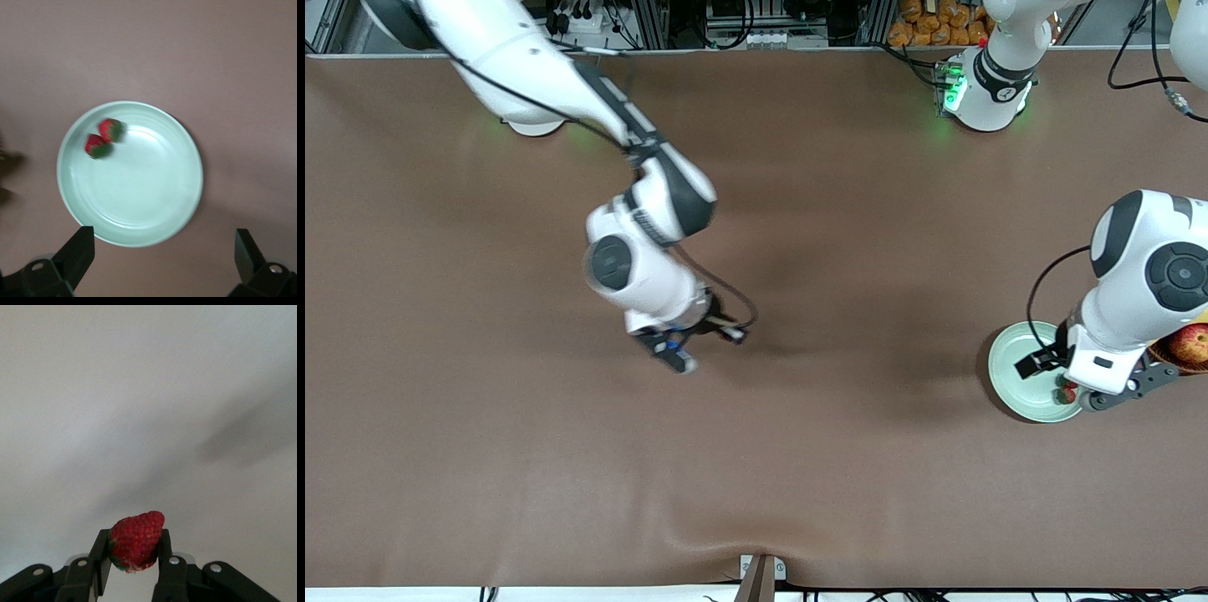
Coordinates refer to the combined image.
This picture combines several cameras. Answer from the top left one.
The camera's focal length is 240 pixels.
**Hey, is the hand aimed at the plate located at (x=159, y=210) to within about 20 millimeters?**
No.

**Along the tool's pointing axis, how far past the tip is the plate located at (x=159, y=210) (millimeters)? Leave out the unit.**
175

